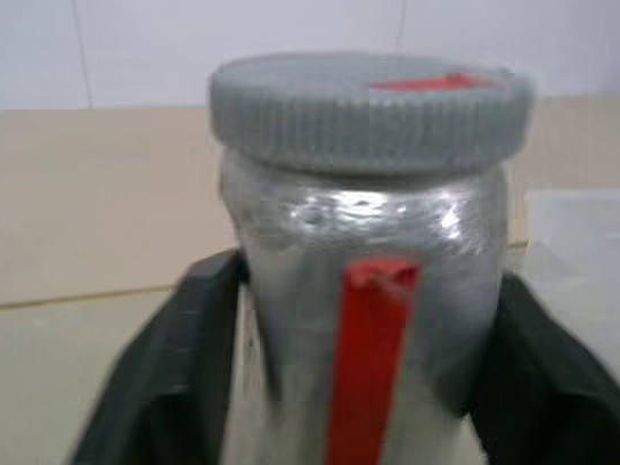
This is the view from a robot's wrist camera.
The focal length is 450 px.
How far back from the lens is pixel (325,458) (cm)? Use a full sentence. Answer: Pixel (325,458) lies at roughly 7 cm from the camera.
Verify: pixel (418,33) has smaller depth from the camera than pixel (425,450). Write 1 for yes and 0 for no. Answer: 0
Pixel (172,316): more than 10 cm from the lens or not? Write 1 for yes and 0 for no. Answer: 0
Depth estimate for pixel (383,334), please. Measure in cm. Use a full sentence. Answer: The range from the camera to pixel (383,334) is 6 cm.
